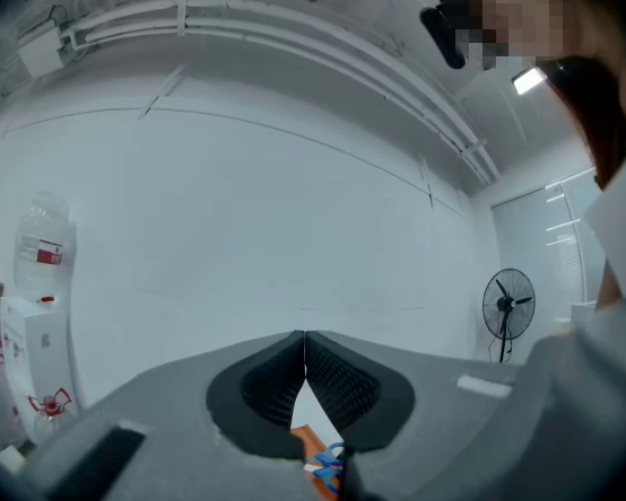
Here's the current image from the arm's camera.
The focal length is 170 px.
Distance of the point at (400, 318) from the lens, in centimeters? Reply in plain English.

The picture puts the point at (400, 318) at a depth of 113.1 centimeters.

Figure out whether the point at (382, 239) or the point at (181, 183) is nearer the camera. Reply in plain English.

Looking at the point at (181, 183) and the point at (382, 239), the camera sits closer to the point at (181, 183).

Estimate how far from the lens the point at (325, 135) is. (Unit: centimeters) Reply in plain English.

From the lens, the point at (325, 135) is about 120.0 centimeters away.

